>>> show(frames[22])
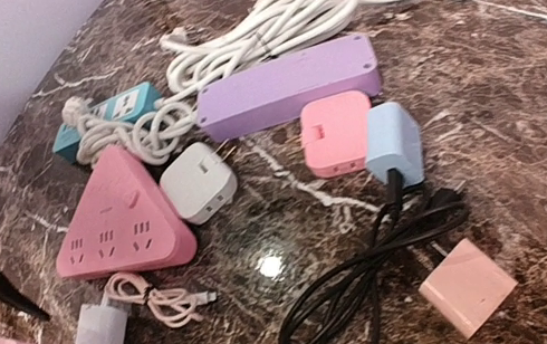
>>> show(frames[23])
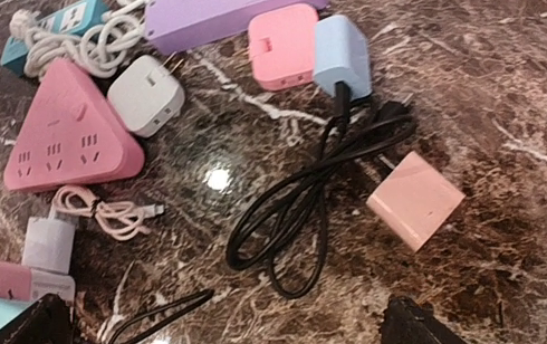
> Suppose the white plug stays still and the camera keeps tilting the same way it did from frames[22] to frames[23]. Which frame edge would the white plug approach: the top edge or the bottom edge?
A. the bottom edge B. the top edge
B
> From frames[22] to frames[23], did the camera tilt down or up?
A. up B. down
B
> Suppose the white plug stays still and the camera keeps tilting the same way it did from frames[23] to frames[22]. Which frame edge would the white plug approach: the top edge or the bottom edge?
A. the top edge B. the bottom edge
B
